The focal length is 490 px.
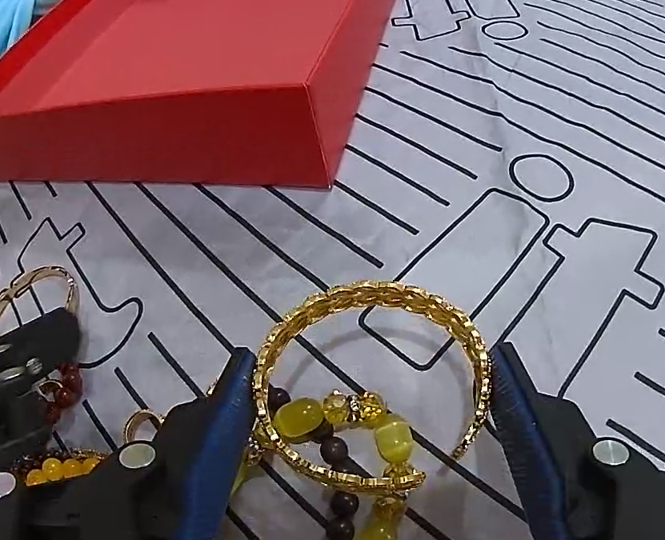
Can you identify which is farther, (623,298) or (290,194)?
(290,194)

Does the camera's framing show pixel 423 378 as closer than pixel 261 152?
Yes

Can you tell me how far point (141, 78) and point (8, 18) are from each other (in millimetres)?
259

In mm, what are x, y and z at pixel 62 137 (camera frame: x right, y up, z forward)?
(-127, 59, 200)

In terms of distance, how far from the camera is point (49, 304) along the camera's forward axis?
0.19 m

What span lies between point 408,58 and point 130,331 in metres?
0.19

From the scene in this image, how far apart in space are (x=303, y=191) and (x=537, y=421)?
0.14 m

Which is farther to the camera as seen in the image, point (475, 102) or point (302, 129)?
point (475, 102)

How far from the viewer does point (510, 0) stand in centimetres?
26.1

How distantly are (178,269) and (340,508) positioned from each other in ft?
0.35

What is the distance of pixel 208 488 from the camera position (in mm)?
78

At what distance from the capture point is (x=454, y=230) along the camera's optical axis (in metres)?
0.17

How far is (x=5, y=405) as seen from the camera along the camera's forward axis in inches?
4.64

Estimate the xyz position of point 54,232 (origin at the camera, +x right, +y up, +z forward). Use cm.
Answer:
(-13.5, 1.6, 21.3)

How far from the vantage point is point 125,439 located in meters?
0.15

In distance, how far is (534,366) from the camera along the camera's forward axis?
13.9cm

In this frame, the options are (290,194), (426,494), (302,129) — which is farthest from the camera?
(290,194)

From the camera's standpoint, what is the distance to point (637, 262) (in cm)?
15.0

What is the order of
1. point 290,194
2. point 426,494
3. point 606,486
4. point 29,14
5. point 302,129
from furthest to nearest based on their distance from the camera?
point 29,14, point 290,194, point 302,129, point 426,494, point 606,486

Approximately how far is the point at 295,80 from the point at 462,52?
88 mm

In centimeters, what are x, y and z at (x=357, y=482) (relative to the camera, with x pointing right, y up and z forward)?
(0.5, -5.2, 11.4)

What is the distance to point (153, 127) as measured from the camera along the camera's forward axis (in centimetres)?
18.4

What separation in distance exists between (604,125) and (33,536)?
237 millimetres
